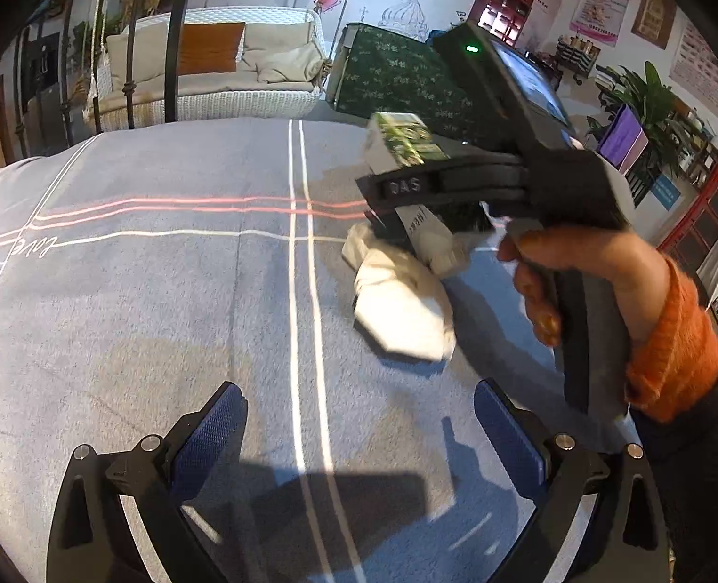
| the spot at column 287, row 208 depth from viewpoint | 21.1 cm |
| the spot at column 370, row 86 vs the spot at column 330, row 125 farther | the spot at column 370, row 86 |
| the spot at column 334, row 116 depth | 170.5 cm |
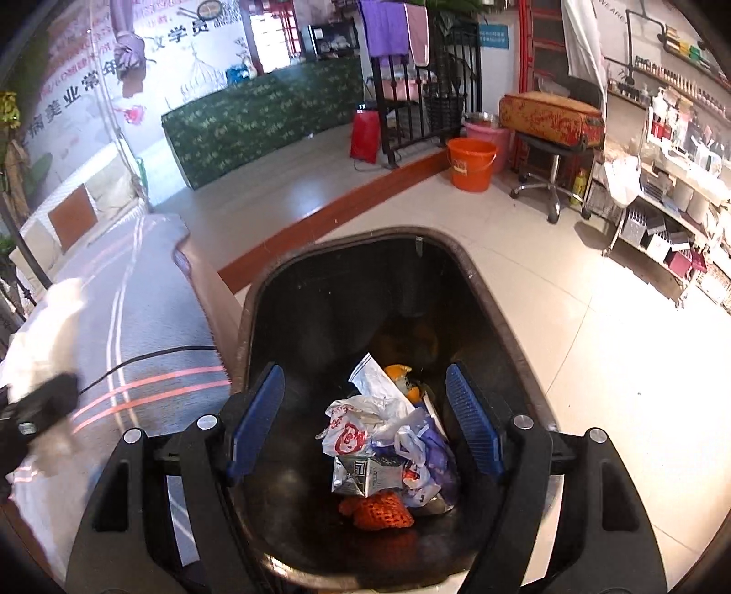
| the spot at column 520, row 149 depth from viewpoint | 143.5 cm |
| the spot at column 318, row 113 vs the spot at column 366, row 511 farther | the spot at column 318, row 113 |
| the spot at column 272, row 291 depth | 26.2 cm |
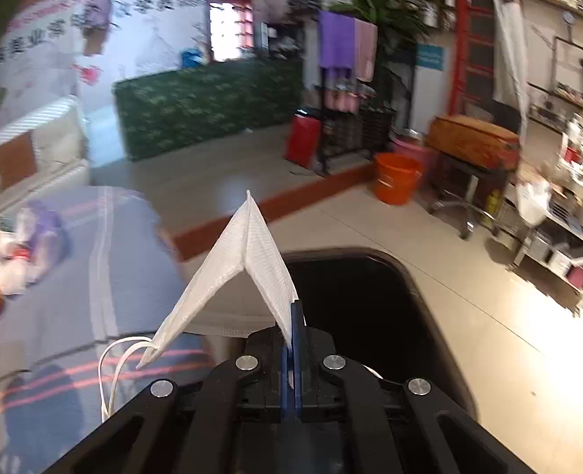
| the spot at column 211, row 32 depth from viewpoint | 205.9 cm |
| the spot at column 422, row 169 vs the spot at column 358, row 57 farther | the spot at column 422, row 169 |
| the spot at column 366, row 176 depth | 179.0 cm |
